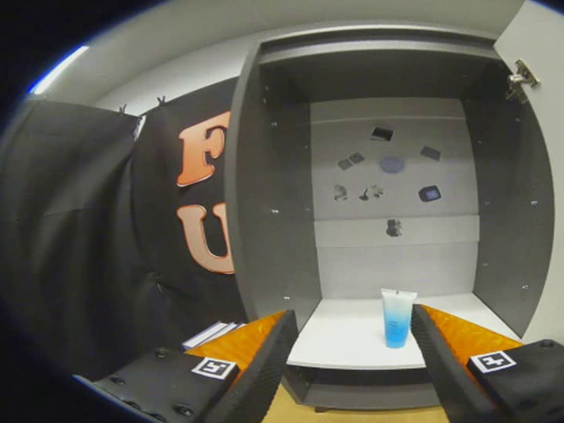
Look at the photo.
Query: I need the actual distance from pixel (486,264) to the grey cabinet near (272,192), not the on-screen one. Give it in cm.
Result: About 43.9 centimetres.
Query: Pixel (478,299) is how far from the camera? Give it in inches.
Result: The camera is 15.4 inches from pixel (478,299).
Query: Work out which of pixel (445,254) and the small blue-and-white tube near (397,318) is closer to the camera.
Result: The closer one is the small blue-and-white tube near (397,318).
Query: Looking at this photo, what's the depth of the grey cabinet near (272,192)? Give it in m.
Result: I'd say 0.379 metres.
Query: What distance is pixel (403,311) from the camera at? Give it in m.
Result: It's roughly 0.286 metres from the lens.
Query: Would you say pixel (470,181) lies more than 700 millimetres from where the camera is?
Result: no
